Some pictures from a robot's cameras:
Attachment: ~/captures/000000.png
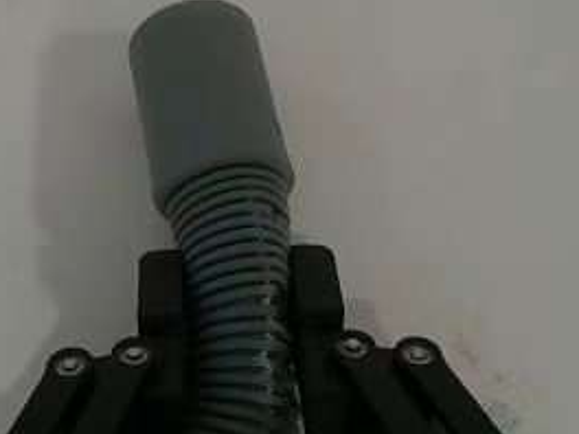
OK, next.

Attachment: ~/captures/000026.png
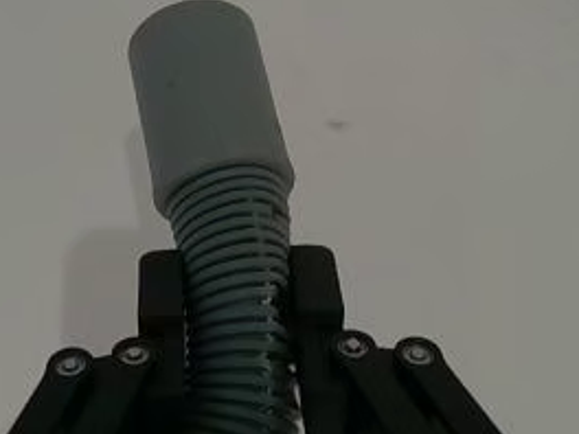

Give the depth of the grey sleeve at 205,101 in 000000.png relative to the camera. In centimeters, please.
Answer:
17.2 cm or so.
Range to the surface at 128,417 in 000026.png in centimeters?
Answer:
Depth: 14.3 cm.
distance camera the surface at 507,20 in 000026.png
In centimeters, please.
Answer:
It's 35.0 cm away.
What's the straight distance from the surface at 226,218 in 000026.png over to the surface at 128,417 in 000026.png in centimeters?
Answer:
My estimate is 4.4 cm.
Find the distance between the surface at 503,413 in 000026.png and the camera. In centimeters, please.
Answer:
I'd say 25.7 cm.
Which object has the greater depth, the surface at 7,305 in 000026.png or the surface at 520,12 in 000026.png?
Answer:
The more distant is the surface at 520,12 in 000026.png.
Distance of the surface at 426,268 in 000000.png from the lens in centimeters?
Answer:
I'd say 18.3 cm.
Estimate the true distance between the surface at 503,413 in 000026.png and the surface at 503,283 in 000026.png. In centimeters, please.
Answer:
approx 4.4 cm
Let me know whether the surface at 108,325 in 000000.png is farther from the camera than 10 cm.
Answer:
Yep.
